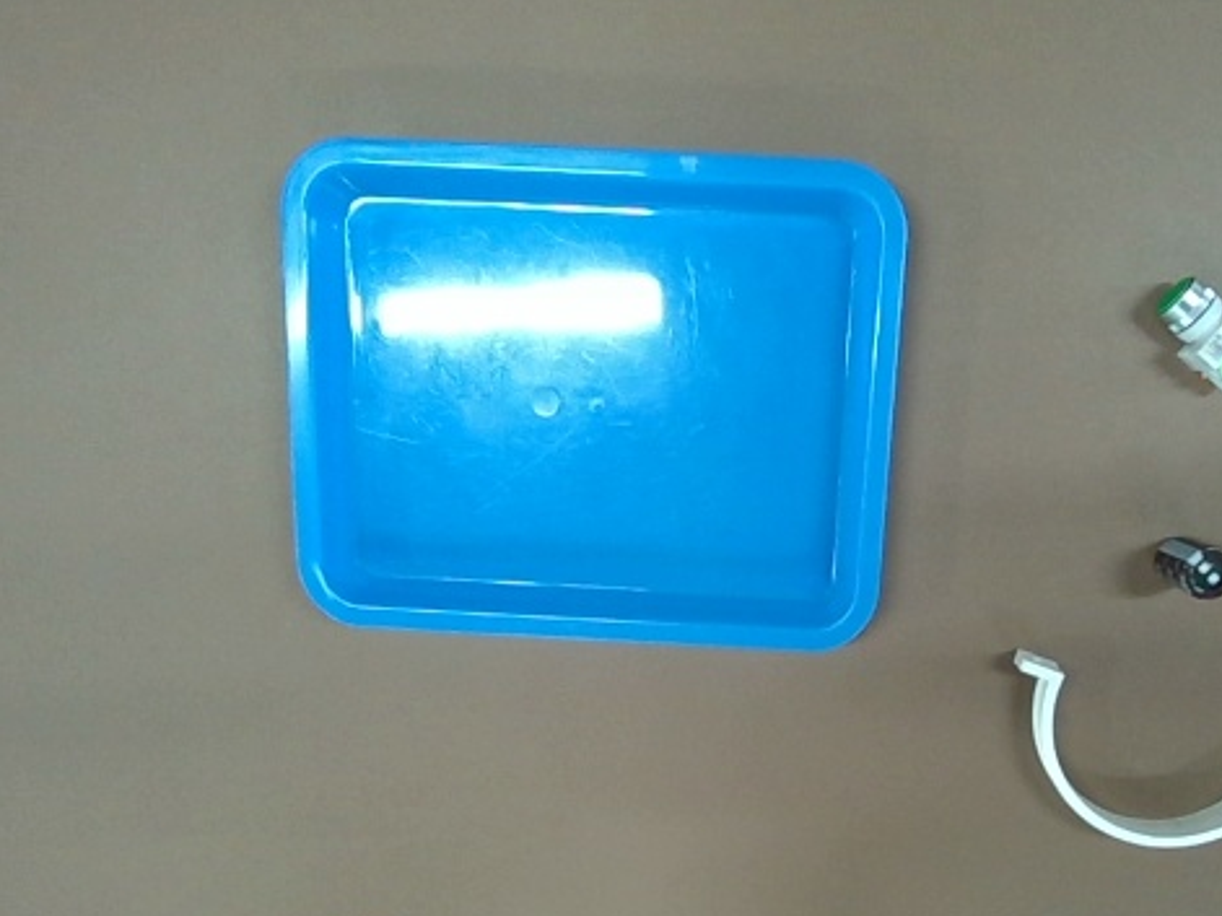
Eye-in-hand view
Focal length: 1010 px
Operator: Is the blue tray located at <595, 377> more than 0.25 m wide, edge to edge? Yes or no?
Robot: Yes
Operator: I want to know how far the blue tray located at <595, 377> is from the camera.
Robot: 23 in
